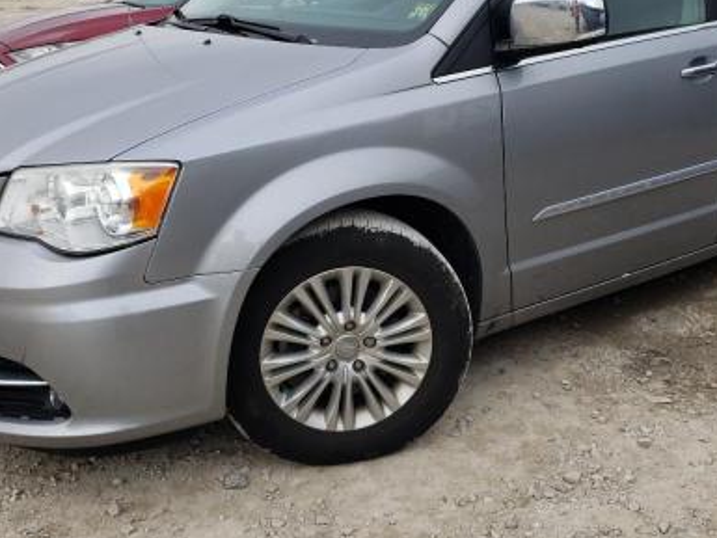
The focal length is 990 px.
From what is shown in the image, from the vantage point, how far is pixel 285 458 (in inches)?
117

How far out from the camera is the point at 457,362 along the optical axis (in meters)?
3.07

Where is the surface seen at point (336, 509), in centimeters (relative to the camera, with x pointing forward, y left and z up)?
(282, 6, -68)

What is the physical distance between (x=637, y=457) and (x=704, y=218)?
1.17 metres

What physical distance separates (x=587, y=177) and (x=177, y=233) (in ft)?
4.78

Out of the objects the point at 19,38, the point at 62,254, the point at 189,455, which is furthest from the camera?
the point at 19,38

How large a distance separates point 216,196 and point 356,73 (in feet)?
1.92

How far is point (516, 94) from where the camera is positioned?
3.06m

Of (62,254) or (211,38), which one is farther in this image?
(211,38)

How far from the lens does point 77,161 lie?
8.46 feet

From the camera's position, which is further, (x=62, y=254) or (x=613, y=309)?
(x=613, y=309)

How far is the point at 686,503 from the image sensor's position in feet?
9.15

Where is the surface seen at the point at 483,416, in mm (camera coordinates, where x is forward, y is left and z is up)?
(3310, -420, -493)

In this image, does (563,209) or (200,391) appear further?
(563,209)

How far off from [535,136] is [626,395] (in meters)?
0.99

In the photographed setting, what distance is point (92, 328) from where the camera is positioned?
2527 mm

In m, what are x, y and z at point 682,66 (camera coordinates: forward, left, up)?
(3.46, -1.16, 0.73)

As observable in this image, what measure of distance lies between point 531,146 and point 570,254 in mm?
466

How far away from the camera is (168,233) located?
8.36ft

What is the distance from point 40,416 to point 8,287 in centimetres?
39

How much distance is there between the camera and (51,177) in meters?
2.59

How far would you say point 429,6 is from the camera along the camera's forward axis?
307 centimetres

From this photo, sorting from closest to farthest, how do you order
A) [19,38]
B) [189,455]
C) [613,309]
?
[189,455], [613,309], [19,38]
